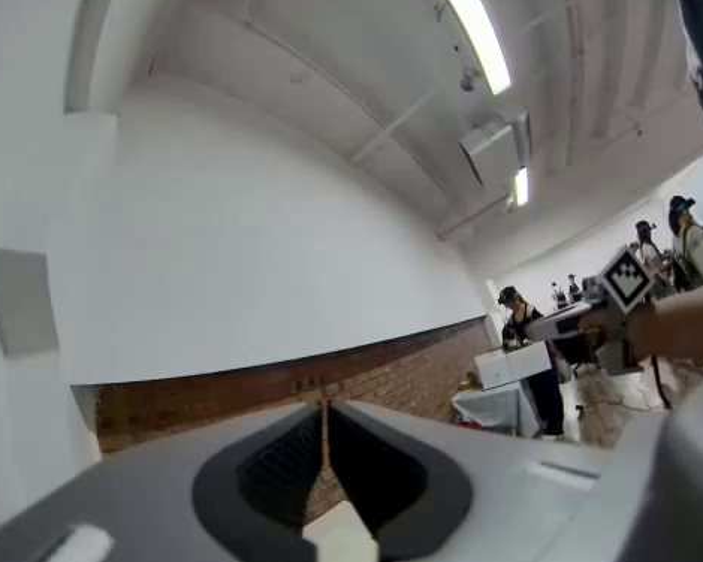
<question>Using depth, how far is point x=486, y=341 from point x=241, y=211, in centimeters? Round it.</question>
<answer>My estimate is 471 cm.</answer>
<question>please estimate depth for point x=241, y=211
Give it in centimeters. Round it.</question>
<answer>It's 84 cm away.</answer>
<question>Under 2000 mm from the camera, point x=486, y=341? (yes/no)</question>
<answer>no</answer>
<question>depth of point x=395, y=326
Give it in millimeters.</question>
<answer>It's about 1359 mm away.</answer>
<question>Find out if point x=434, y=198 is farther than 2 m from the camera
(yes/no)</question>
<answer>yes</answer>
